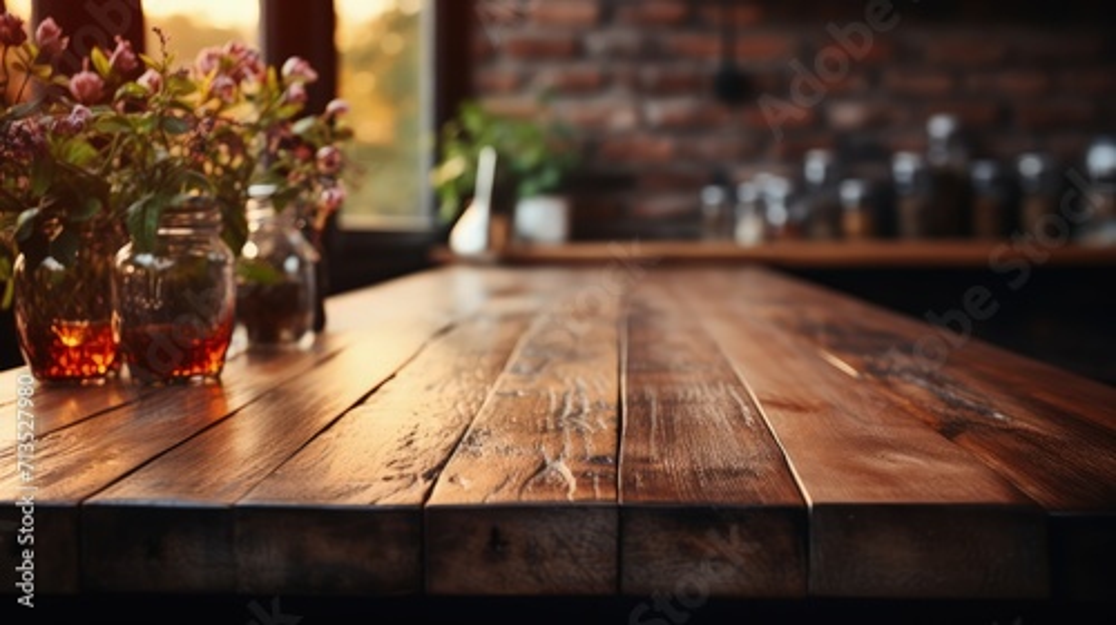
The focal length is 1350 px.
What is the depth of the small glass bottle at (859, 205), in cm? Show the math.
Edge pixels: (855, 178), (859, 239)
True size: about 17.6 cm
Size in the image = sqrt((859 - 855)^2 + (239 - 178)^2) = 61 px
Distance = focal length * true size / size in the image = 1350 * 17.6 / 61 = 389.5 cm
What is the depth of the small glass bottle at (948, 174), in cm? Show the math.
Edge pixels: (945, 112), (952, 237)
True size: about 36.3 cm
Size in the image = sqrt((952 - 945)^2 + (237 - 112)^2) = 125 px
Distance = focal length * true size / size in the image = 1350 * 36.3 / 125 = 392.0 cm
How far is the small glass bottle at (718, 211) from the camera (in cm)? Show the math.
Edge pixels: (714, 184), (717, 239)
True size: about 16.3 cm
Size in the image = sqrt((717 - 714)^2 + (239 - 184)^2) = 55 px
Distance = focal length * true size / size in the image = 1350 * 16.3 / 55 = 400.1 cm
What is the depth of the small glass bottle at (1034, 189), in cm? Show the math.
Edge pixels: (1035, 152), (1041, 236)
True size: about 24.3 cm
Size in the image = sqrt((1041 - 1035)^2 + (236 - 152)^2) = 84 px
Distance = focal length * true size / size in the image = 1350 * 24.3 / 84 = 390.5 cm
